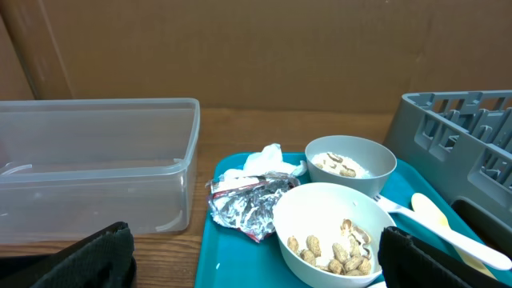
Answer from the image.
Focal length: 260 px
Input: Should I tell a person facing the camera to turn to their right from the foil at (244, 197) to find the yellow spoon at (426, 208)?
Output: no
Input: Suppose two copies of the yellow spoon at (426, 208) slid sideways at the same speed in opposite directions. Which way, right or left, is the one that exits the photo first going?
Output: right
